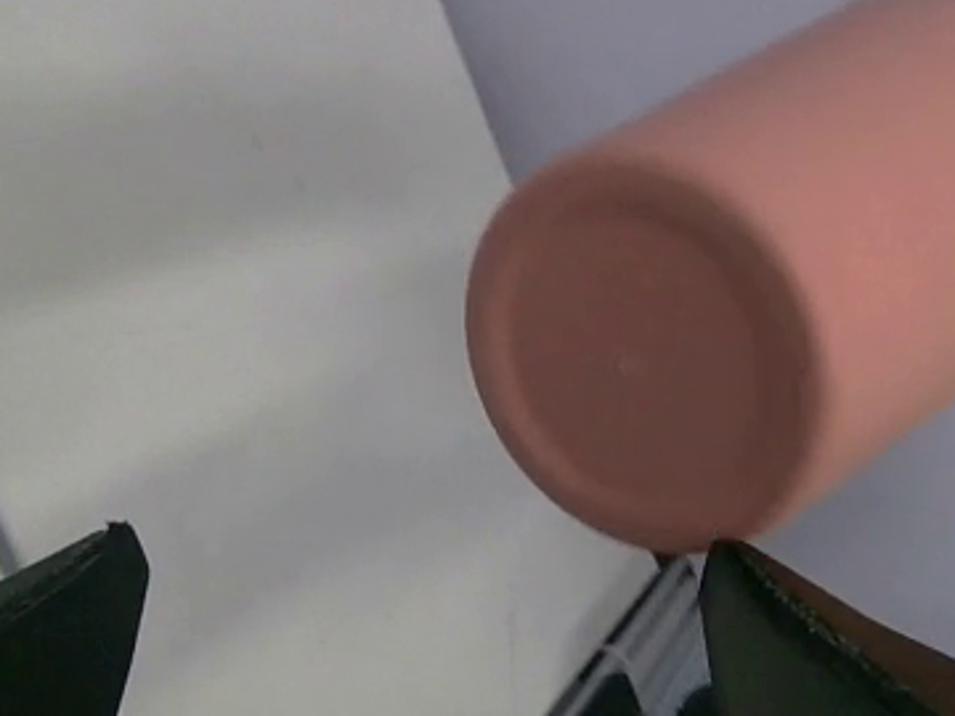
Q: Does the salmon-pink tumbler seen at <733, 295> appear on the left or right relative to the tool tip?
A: right
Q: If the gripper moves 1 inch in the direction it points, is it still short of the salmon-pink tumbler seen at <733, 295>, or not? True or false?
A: false
